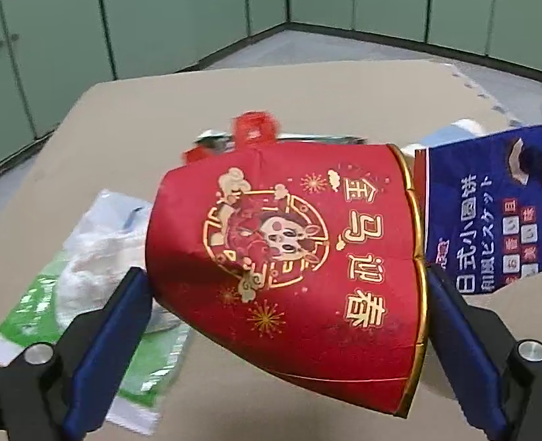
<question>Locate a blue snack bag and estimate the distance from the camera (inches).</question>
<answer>[502, 220], 6 in</answer>
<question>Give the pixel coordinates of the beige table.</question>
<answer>[166, 121]</answer>
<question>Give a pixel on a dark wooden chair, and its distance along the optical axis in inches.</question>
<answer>Not in view</answer>
